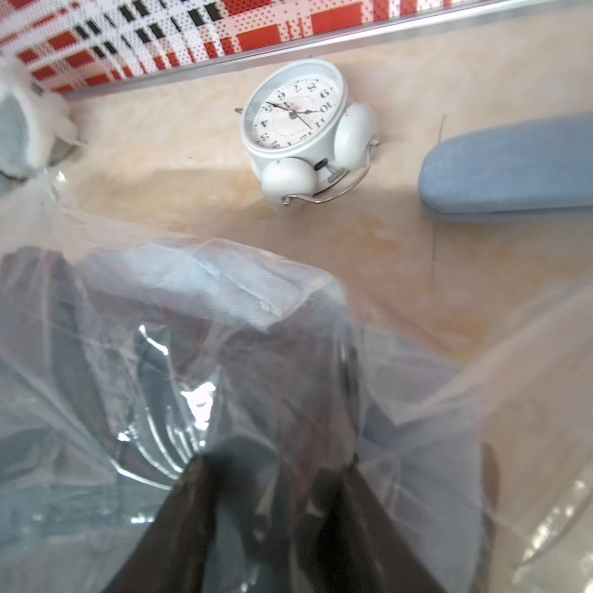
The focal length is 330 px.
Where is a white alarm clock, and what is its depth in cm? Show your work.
Location: (310, 134)
Edges: (251, 158), (367, 106)
Apparent size = √((367 − 251)² + (158 − 106)²) = 127 px
True size ≈ 10.6 cm
Depth = focal length × true size ÷ apparent size = 330 × 10.6 ÷ 127 = 27.5 cm
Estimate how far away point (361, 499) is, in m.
0.076
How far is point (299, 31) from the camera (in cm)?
44.1
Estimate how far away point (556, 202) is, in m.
0.220
